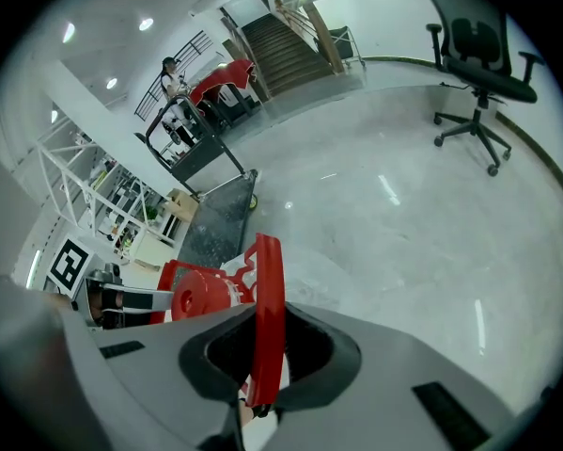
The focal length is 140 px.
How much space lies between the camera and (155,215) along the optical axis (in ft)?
4.600

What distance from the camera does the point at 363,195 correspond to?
2.165 ft

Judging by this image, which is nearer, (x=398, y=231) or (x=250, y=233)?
(x=398, y=231)

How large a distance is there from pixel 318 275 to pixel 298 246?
0.175 metres

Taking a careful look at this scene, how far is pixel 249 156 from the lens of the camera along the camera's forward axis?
1202 mm

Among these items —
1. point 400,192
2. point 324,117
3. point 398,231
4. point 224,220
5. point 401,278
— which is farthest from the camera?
point 324,117

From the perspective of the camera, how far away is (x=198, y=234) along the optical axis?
0.846m

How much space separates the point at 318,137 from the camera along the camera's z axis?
1.029 meters

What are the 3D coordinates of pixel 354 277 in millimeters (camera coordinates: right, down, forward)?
(285, 197, 496)

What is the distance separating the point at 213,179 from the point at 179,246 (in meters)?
0.813

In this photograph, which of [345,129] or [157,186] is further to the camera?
[157,186]

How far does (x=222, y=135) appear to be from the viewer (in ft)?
6.408

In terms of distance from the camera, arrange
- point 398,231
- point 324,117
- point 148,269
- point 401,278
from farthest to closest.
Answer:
point 148,269, point 324,117, point 398,231, point 401,278

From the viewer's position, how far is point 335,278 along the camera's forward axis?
0.529 metres

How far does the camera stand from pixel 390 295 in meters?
0.404

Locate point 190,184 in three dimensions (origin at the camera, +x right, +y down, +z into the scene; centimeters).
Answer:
(-103.0, -48.3, 141.4)

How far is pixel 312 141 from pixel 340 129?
0.241 meters

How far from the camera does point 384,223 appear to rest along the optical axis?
0.541 meters

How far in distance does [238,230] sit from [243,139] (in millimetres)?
895

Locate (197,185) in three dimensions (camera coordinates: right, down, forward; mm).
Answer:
(-950, -462, 1451)

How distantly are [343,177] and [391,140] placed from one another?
479mm

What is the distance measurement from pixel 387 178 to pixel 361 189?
16.3cm

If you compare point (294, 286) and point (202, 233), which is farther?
point (202, 233)
